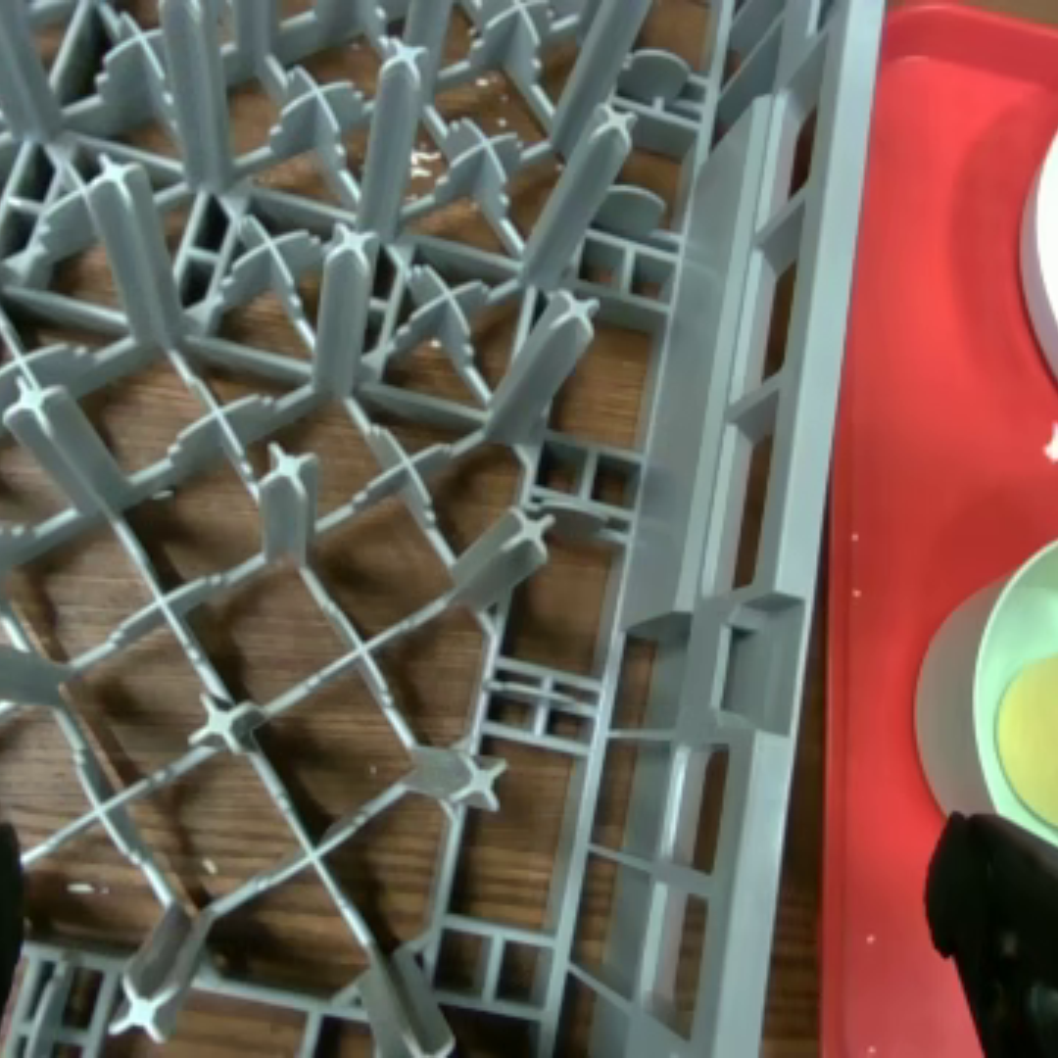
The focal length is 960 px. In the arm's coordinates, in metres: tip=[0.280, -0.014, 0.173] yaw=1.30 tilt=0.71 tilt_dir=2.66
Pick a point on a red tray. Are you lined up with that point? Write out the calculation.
Red tray: at (956, 495)
Spot straight below the gripper: (367, 802)
Gap right in the picture ≈ 0.200 m
Gap up in the picture ≈ 0.103 m
Picture right, in the arm's axes = (cos(yaw), sin(yaw)) = (cos(1.30), sin(1.30)) = (0.267, 0.964)
Picture up, in the arm's axes = (-sin(yaw), cos(yaw)) = (-0.964, 0.267)
Move = gap right × picture right + gap up × picture up = 0.200 × (0.267, 0.964) + 0.103 × (-0.964, 0.267) = (-0.046, 0.220) m
New position = tip + move = (0.280, -0.014) + (-0.046, 0.220) = (0.234, 0.206) m
Distance to move = √((-0.046)² + 0.220²) = 0.225 m
Lined up (within 0.02 m)? 0.225 ≥ 0.02, so no
